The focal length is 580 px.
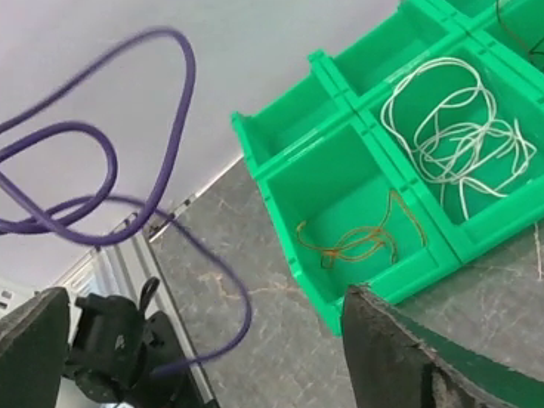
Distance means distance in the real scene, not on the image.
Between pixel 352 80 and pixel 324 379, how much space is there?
375mm

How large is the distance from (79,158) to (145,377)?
35.0 centimetres

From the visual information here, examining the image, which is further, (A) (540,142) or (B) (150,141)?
(B) (150,141)

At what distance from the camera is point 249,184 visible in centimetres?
73.7

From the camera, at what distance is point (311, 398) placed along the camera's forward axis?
20.15 inches

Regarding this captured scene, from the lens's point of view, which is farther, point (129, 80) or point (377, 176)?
point (129, 80)

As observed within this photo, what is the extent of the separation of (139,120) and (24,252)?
0.844 ft

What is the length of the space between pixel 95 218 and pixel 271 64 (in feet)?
1.09

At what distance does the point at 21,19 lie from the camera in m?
0.65

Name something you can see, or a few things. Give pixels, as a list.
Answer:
- purple cable [59,157]
- red-orange cable [362,232]

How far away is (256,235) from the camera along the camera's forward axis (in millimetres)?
674

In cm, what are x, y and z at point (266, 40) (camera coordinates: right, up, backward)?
(-0.9, 22.0, -79.3)

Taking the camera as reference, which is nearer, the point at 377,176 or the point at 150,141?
the point at 377,176

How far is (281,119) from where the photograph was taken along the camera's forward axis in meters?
0.74

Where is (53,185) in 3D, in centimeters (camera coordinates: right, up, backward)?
(-30.0, 2.6, -77.3)

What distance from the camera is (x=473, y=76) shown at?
565 mm

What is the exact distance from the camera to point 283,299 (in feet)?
1.96

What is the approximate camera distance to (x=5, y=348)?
0.10 m
